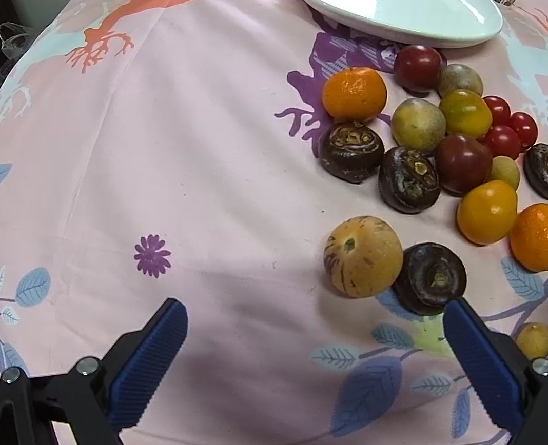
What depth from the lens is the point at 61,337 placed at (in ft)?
0.550

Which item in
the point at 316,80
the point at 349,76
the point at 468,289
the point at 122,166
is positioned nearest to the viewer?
the point at 468,289

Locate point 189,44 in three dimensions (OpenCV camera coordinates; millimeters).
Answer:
(-88, -170, 264)

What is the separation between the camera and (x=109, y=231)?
0.194 metres

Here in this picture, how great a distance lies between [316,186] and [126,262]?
0.433 feet

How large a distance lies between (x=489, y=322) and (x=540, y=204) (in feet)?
0.281

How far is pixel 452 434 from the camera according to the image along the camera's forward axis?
0.127 meters

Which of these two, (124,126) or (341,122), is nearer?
(341,122)

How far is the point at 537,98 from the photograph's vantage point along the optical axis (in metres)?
0.224

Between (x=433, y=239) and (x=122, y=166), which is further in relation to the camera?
(x=122, y=166)

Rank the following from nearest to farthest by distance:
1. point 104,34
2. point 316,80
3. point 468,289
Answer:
point 468,289, point 316,80, point 104,34

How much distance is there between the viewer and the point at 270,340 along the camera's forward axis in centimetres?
16.4

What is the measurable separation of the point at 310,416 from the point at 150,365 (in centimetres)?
10.1

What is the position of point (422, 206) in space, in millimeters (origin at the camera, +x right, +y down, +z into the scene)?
(89, -9, 175)

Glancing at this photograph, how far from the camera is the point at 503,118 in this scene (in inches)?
7.50

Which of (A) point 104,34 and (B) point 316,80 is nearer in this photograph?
(B) point 316,80

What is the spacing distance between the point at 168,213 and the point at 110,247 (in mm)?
47

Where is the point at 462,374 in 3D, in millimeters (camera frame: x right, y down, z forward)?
(101, 87, 138)

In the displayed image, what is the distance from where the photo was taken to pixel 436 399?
13.4 centimetres

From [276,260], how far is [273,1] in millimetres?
284

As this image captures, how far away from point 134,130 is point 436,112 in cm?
22.5

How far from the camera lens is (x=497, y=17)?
0.236m

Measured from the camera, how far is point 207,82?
241 mm
